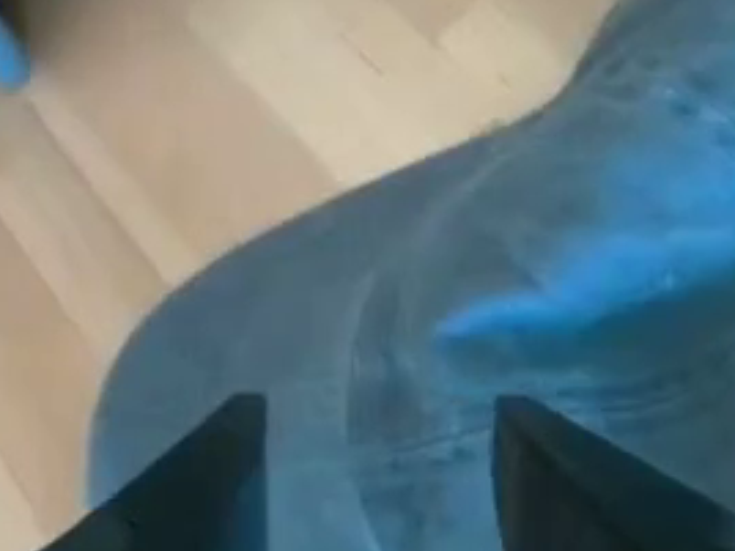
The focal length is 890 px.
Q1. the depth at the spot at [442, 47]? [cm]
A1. 27.0 centimeters

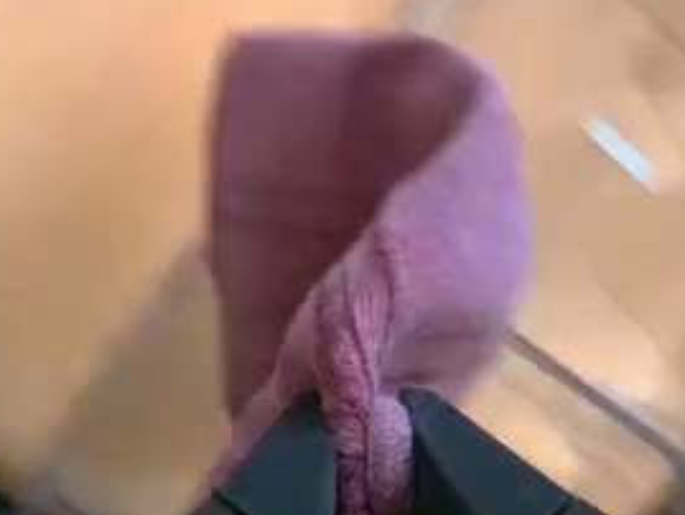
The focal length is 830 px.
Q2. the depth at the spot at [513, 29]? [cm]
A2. 37.9 centimeters

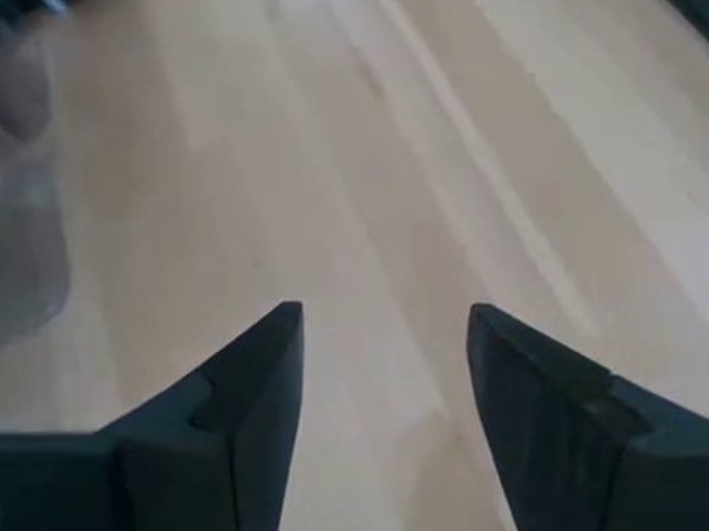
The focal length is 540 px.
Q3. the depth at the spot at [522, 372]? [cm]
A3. 8.4 centimeters

